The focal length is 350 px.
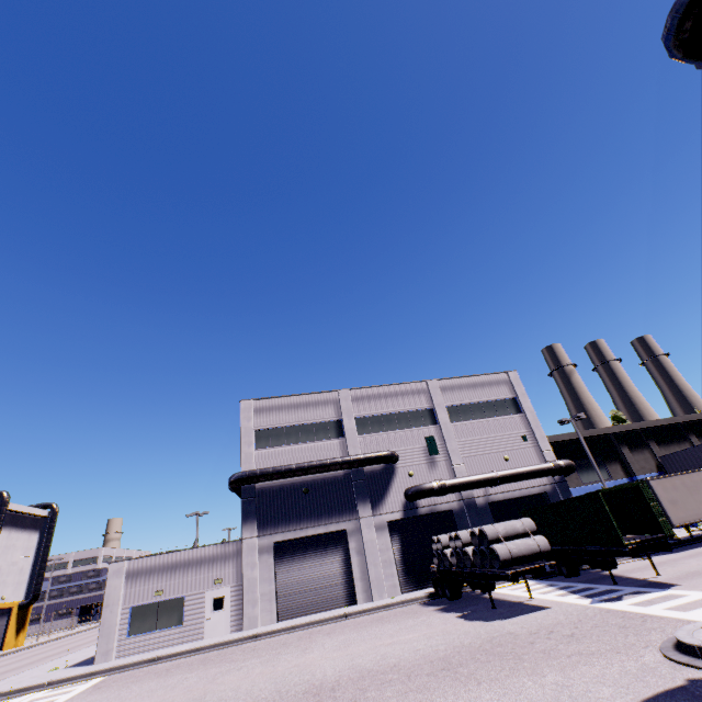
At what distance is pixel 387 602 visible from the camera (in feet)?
68.0

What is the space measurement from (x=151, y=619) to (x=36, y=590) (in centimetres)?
4152

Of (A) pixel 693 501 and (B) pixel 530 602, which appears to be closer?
(B) pixel 530 602

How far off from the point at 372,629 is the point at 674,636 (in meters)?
11.8

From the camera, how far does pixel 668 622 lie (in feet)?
31.7

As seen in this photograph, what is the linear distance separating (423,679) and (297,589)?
53.2ft

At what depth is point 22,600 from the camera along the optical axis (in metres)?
45.9

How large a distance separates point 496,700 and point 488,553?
818 cm

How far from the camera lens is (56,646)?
38125 mm

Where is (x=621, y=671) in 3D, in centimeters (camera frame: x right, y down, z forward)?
(570, 676, 740)

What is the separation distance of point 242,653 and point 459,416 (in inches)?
853

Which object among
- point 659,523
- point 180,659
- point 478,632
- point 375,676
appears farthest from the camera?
point 180,659

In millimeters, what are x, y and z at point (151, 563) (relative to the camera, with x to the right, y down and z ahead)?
(-12664, 13502, 22328)

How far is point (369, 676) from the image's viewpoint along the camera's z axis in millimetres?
10109

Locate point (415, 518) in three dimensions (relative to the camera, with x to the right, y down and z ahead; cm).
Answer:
(472, 1232, 2584)

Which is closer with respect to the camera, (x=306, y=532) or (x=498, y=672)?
(x=498, y=672)

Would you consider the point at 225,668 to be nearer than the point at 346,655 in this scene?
No

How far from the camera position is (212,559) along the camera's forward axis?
2278cm

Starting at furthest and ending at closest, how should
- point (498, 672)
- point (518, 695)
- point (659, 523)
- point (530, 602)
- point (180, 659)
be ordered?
1. point (180, 659)
2. point (530, 602)
3. point (659, 523)
4. point (498, 672)
5. point (518, 695)

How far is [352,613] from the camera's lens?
20141mm

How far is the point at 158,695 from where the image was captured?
1229 centimetres

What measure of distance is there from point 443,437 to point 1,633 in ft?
193

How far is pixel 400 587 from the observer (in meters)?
23.2
